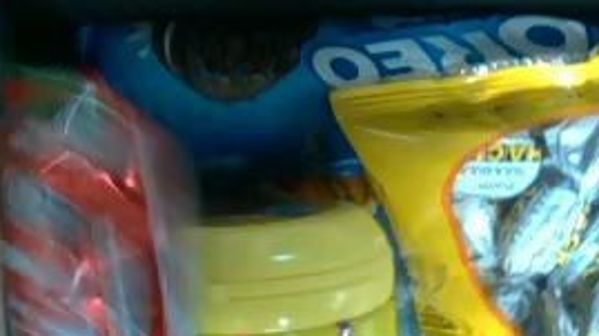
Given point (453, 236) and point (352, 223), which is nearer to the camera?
point (352, 223)

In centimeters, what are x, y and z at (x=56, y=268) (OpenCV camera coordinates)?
(-4.5, 1.9, 12.9)

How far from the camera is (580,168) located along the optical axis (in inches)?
7.36

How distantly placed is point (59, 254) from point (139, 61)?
0.214 ft

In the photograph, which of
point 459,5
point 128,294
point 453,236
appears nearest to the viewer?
point 128,294

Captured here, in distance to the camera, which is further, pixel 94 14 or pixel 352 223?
pixel 94 14

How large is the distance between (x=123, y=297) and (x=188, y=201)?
2.3 centimetres

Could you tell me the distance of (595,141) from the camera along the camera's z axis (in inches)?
7.39

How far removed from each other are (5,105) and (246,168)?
6.6 centimetres

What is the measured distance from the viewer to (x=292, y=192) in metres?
0.175

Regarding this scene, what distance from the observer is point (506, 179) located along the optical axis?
18.1 centimetres

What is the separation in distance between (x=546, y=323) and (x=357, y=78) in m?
0.074

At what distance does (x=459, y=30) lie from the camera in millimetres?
197

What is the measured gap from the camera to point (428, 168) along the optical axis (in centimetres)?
17.7

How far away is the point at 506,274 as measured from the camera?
0.588 feet

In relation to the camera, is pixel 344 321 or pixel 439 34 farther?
pixel 439 34

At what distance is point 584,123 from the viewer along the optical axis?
18.7cm

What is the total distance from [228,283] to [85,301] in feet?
0.090

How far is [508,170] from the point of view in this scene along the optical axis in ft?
0.595

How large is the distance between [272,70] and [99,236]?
71 mm

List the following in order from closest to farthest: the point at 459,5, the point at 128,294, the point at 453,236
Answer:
the point at 128,294
the point at 453,236
the point at 459,5

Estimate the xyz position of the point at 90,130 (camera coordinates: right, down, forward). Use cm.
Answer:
(-4.0, -0.7, 13.4)

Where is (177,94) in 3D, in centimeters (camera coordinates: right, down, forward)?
(-3.1, -1.8, 17.9)
